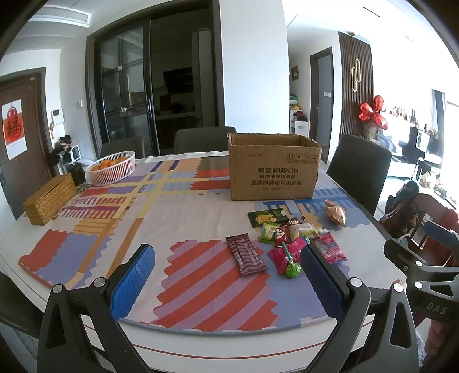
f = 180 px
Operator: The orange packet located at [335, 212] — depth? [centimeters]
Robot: The orange packet located at [335, 212] sits about 34.6 cm away.
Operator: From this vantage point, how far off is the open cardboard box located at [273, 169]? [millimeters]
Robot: About 413 mm.
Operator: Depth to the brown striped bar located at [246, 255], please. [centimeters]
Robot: It's 29.8 cm away.
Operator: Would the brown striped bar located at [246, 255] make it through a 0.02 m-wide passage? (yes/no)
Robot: No.
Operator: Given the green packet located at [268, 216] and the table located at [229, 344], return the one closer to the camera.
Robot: It's the table.
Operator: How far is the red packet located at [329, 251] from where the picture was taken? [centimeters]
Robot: Close to 27.4 cm.
